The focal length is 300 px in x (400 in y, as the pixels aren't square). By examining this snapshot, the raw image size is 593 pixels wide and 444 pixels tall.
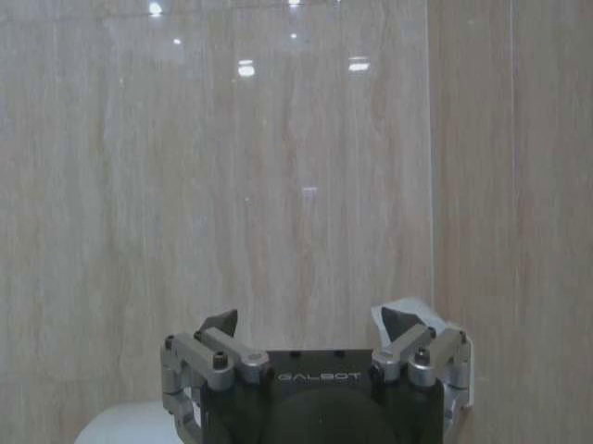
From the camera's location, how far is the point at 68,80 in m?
0.65

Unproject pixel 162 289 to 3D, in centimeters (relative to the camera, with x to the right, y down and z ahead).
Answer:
(-29.9, 10.4, 64.3)

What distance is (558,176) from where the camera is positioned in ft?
1.09

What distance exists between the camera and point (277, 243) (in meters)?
0.65

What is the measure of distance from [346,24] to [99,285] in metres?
0.68

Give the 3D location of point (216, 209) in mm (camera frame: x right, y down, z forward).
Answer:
(-184, -25, 649)

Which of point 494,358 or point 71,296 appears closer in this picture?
point 494,358

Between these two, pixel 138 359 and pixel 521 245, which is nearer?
pixel 521 245

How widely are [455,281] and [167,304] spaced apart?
0.59 m

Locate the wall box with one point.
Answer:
(439,323)

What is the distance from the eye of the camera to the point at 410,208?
0.64m

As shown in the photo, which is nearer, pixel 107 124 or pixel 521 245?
pixel 521 245

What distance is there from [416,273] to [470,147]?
0.23m

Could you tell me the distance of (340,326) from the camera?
643mm

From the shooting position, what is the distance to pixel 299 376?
11.9 cm

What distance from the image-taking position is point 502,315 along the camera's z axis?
1.411 feet

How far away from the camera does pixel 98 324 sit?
2.097ft

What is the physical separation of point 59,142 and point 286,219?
51.2 centimetres
